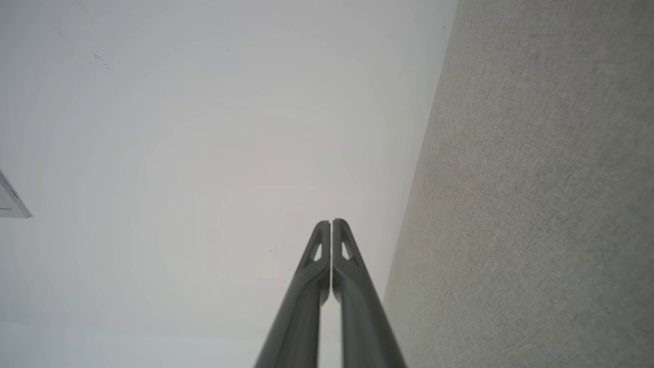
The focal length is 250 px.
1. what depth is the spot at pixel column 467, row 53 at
26.7 cm.
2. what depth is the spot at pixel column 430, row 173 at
34.2 cm.
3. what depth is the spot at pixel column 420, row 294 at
35.4 cm.
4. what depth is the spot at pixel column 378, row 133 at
55.4 cm.
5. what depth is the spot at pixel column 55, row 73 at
45.9 cm.
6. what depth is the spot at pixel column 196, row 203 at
59.3 cm.
